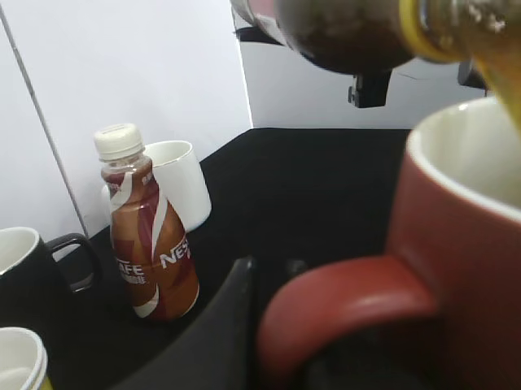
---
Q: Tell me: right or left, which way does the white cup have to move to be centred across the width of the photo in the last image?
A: right
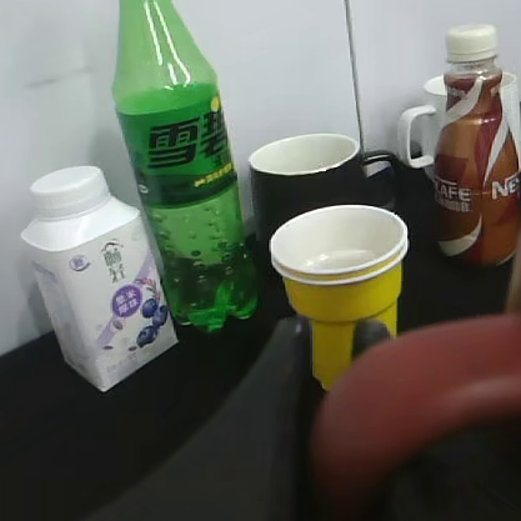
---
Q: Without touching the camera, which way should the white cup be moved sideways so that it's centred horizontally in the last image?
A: left
